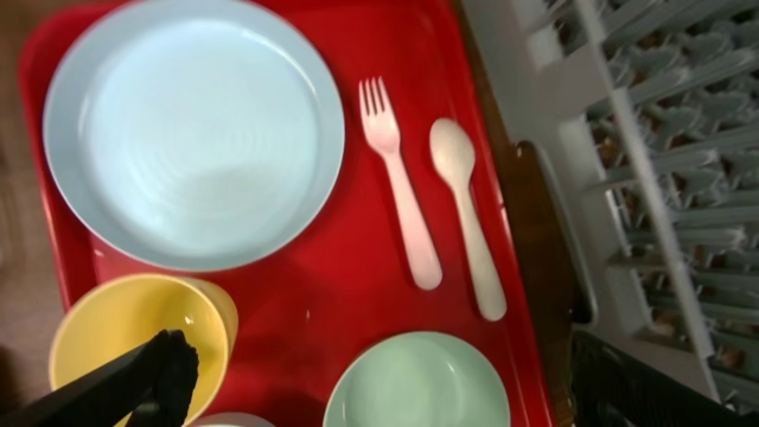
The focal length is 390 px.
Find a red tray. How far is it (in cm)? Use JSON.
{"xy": [327, 297], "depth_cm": 27.5}
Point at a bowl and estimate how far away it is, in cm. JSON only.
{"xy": [140, 304], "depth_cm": 21.6}
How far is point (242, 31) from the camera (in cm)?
27.1
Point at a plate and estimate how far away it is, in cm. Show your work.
Location: (193, 126)
Endpoints: (44, 135), (344, 135)
Size in pixels = 344 − 44 = 300 px
Physical size ≈ 18.5 cm
Depth = focal length × physical size / size in pixels = 390 × 18.5 / 300 = 24.1 cm
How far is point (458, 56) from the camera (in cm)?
29.5
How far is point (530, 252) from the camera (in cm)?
30.7
